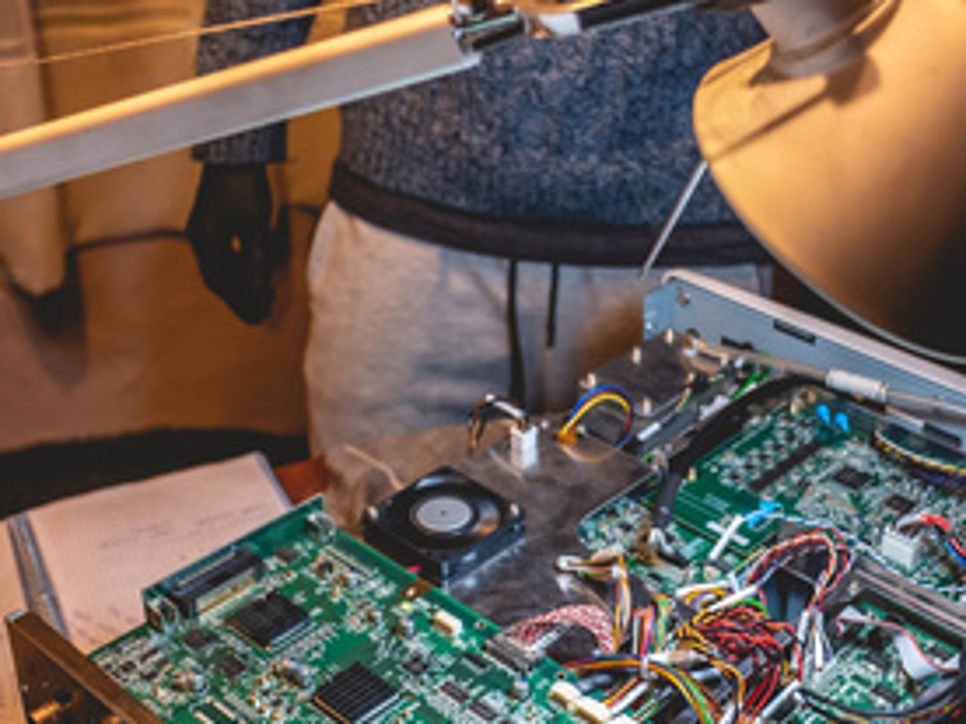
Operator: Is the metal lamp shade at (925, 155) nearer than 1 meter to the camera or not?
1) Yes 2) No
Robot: 1)
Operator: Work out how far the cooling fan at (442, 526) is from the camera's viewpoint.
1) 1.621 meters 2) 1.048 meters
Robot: 2)
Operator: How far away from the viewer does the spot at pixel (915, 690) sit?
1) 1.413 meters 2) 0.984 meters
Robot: 2)
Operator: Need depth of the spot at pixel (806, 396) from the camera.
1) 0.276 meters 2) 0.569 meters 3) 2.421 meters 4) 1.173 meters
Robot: 4)
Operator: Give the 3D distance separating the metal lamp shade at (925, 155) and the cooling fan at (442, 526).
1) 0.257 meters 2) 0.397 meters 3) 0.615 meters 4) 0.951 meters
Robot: 2)
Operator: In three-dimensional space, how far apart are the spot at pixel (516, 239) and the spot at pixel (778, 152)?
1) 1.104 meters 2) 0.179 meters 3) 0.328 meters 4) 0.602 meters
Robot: 4)
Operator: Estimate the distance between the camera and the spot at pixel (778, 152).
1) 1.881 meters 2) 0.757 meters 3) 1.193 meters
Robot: 2)
